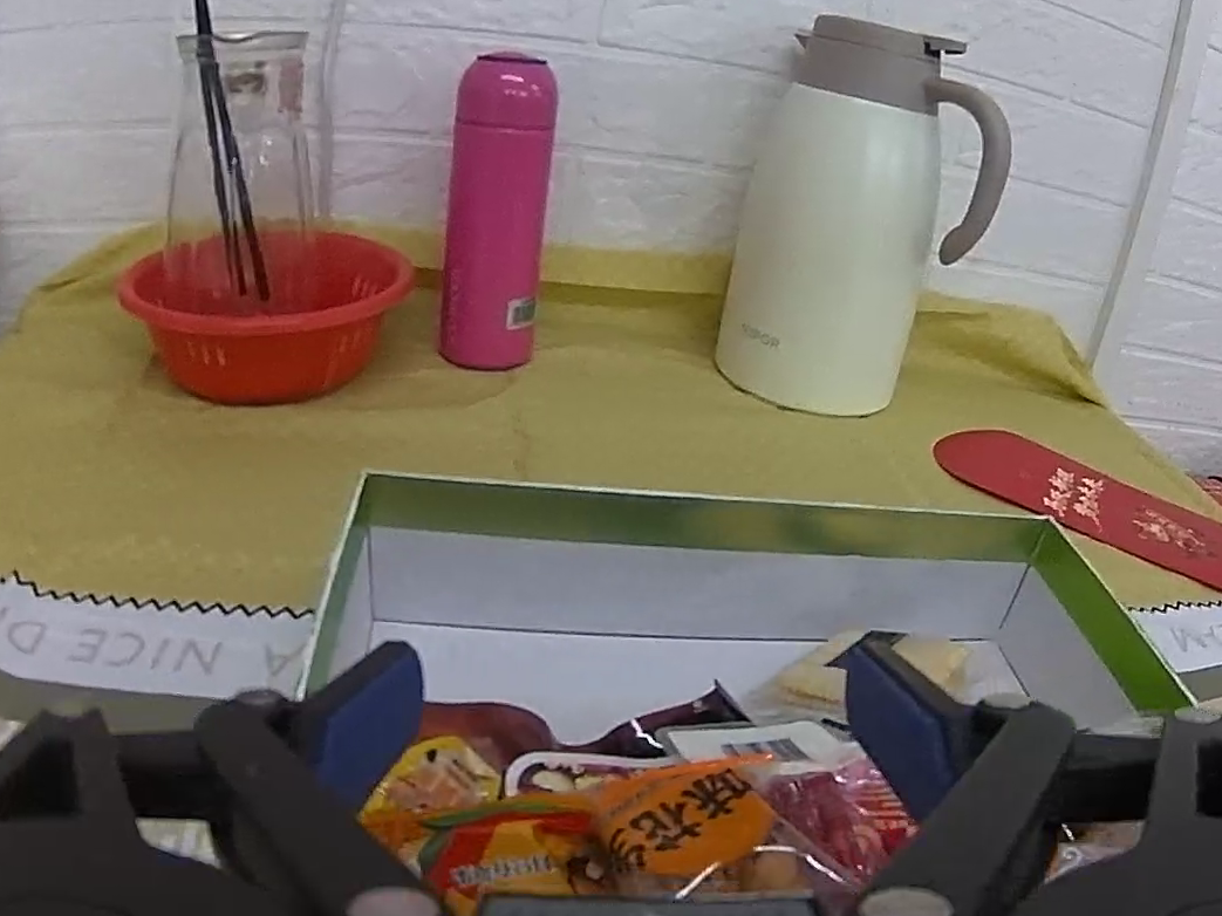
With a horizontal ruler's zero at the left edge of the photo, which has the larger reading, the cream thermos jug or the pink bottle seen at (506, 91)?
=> The cream thermos jug.
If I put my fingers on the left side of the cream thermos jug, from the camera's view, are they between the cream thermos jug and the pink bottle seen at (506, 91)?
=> Yes.
